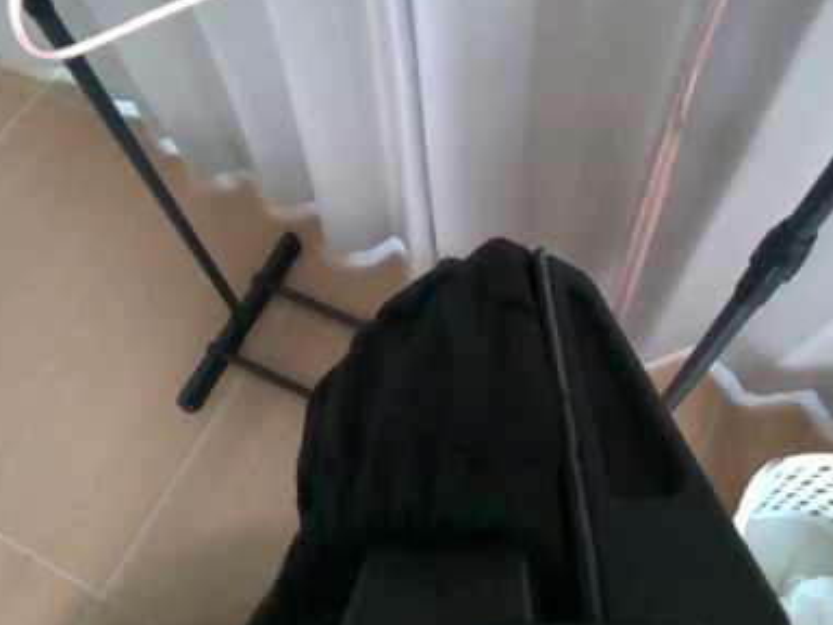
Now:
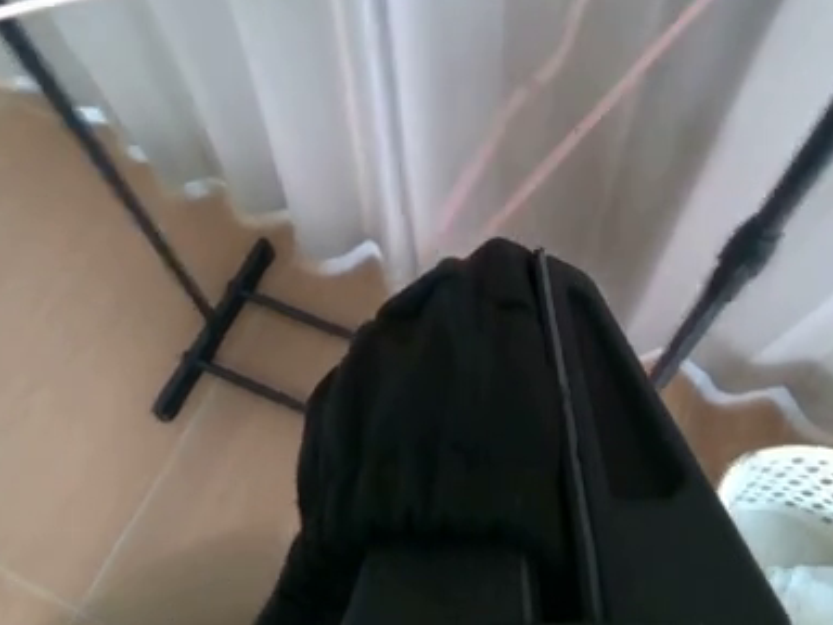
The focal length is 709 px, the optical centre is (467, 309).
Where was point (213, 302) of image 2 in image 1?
[240, 295]
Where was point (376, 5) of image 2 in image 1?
[408, 0]
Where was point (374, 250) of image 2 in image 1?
[399, 245]
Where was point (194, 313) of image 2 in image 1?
[220, 305]
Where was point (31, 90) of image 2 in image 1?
[67, 82]
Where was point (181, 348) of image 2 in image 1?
[207, 339]
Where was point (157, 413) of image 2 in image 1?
[182, 404]
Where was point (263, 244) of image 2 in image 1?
[290, 237]
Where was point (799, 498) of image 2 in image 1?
[825, 507]
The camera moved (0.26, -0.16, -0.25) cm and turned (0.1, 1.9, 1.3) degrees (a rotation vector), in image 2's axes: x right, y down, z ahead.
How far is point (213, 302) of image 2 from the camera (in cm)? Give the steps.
Match in image 1: (240, 295)
Lens distortion: small
With the camera's turn undone = (240, 295) rotated by (-0.1, -1.9, -1.3) degrees = (214, 302)
Disparity in x = 214 − 213 = 1 px, too small to triangulate
Depth ≈ 140.0 cm
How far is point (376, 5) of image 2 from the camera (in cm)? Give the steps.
Match in image 1: (408, 0)
Lens distortion: small
With the camera's turn undone = (408, 0) rotated by (-0.1, -1.9, -1.3) degrees = (377, 2)
Disparity in y = 2 − 5 = -3 px, too small to triangulate
Depth ≈ 77.1 cm
